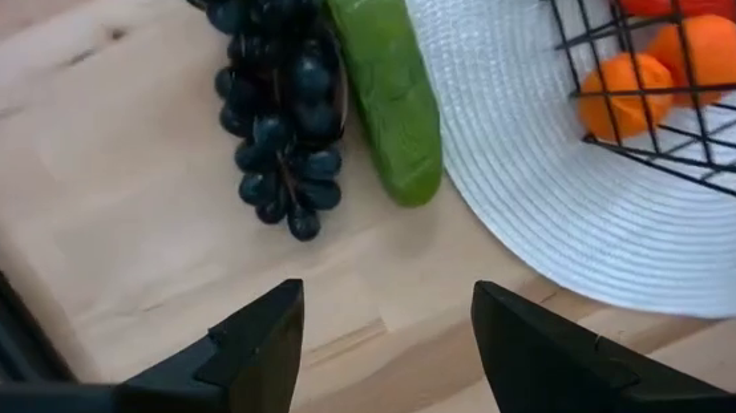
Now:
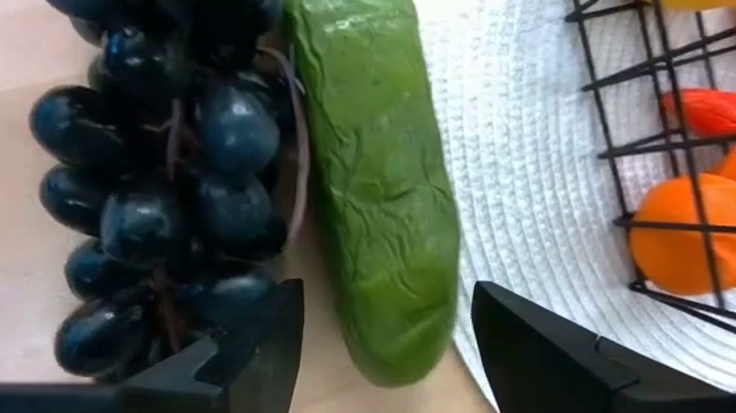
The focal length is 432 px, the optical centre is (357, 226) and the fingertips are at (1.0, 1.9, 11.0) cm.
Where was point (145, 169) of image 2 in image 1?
[267, 102]
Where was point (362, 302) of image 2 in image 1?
[384, 159]
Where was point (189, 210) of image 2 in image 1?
[291, 120]
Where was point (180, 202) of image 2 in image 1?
[286, 116]
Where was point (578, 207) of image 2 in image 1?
[541, 88]
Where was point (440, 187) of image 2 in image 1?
[423, 89]
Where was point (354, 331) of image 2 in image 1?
[383, 176]
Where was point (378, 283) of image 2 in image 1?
[392, 147]
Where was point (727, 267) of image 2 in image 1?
[629, 118]
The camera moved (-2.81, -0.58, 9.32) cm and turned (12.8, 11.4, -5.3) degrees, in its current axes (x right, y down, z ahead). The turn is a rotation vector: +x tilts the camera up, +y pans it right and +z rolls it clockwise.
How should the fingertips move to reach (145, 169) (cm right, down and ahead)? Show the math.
Same point in image 1: (267, 102)
Lens distortion: small
With the camera's turn undone = (267, 102) rotated by (-12.8, -11.4, 5.3) degrees = (186, 186)
Disparity in x = 186 - 145 = 41 px
Pixels from centre = 186 - 357 = -171 px
Depth = (focal length * move right - pixels from centre * move ahead) / disparity = (432 * (-2.81) - (-171) * 9.32) / 41 = (-1213.92 - (-1593.72)) / 41 = 379.8 / 41 = 9.3 cm
Right of the camera = (x - centre x) * depth / focal length = (145 - 357) * 9.3 / 432 = -4.6 cm
Down from the camera = (y - centre y) * depth / focal length = (169 - 226) * 9.3 / 432 = -1.2 cm
From the fingertips = (right, down, depth) - fingertips = (-4.6, -1.2, 9.3) - (1.0, 1.9, 11.0) = (-5.6, -3.1, -1.7) cm
Between the fingers? no
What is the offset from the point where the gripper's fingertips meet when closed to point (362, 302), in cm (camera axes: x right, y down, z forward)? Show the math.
Same point in image 1: (384, 159)
Lens distortion: small
With the camera's turn undone = (384, 159) rotated by (-12.8, -11.4, 5.3) degrees = (299, 255)
Disparity in x = 299 - 362 = -63 px
Pixels from centre = 299 - 357 = -58 px
Depth = (focal length * move right - pixels from centre * move ahead) / disparity = (432 * (-2.81) - (-58) * 9.32) / (-63) = (-1213.92 - (-540.56)) / (-63) = -673.36 / (-63) = 10.7 cm
Right of the camera = (x - centre x) * depth / focal length = (362 - 357) * 10.7 / 432 = 0.1 cm
Down from the camera = (y - centre y) * depth / focal length = (302 - 226) * 10.7 / 432 = 1.9 cm
From the fingertips = (right, down, depth) - fingertips = (0.1, 1.9, 10.7) - (1.0, 1.9, 11.0) = (-0.9, 0.0, -0.3) cm
Between the fingers? yes
